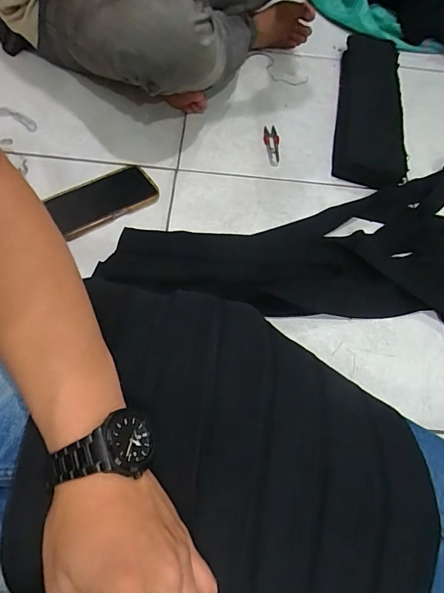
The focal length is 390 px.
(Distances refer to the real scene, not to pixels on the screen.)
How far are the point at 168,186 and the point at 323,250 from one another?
10.29 inches

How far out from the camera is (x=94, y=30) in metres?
0.565

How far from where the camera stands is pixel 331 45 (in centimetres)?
82.0

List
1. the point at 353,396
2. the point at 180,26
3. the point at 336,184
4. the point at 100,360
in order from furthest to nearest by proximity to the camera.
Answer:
the point at 336,184 → the point at 180,26 → the point at 353,396 → the point at 100,360

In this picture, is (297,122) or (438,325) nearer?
(438,325)

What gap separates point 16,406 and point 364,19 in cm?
97.5

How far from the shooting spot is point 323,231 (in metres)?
0.585

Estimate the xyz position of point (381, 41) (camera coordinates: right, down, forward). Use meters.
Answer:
(0.334, -0.534, 0.822)

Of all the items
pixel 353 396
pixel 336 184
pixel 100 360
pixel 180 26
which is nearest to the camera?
pixel 100 360

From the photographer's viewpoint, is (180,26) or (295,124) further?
(295,124)

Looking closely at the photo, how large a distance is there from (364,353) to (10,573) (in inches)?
16.58

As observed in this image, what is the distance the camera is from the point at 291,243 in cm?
56.4

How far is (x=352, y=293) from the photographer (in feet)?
1.708

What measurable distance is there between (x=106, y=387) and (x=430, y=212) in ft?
1.889

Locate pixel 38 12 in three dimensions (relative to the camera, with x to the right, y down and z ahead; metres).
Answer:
(-0.314, -0.485, 0.670)

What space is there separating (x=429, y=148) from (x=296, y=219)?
29.9 cm

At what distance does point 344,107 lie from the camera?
725 mm

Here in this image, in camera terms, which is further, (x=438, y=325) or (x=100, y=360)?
(x=438, y=325)

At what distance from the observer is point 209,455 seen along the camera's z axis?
0.314 meters

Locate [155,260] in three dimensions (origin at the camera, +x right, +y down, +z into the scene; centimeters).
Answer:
(-9.2, -4.9, 54.2)

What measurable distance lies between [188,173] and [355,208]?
0.888ft

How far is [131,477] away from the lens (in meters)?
0.247

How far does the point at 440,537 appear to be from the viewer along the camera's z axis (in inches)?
10.91
